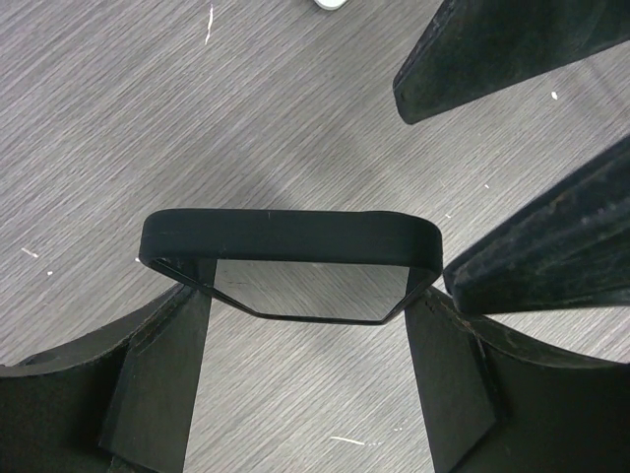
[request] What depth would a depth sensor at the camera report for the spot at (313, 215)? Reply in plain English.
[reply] The depth is 3.3 inches.
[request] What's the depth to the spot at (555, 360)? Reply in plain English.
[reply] 2.8 inches from the camera.
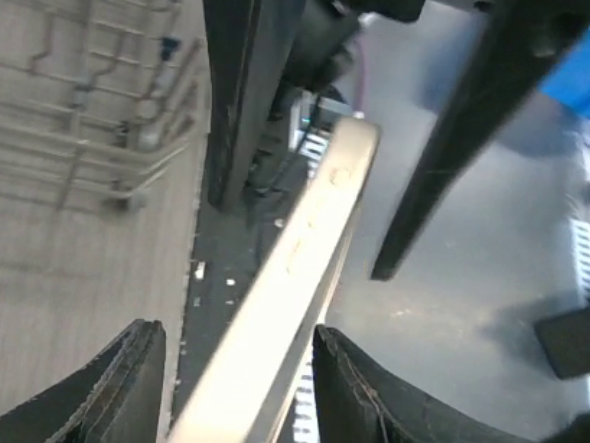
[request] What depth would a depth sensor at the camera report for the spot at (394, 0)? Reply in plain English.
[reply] The depth is 6.9 inches.
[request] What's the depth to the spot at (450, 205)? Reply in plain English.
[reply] 24.5 inches from the camera.
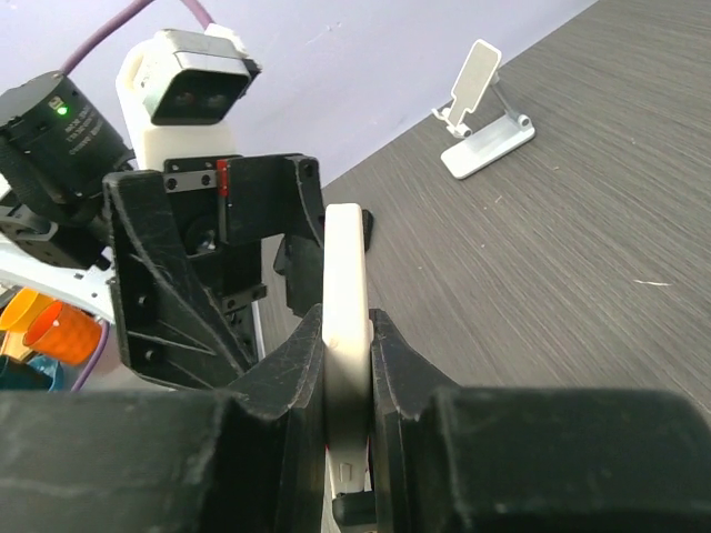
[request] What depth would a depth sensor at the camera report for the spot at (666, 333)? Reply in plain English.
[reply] The depth is 12.8 inches.
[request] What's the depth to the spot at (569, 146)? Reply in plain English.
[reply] 19.2 inches from the camera.
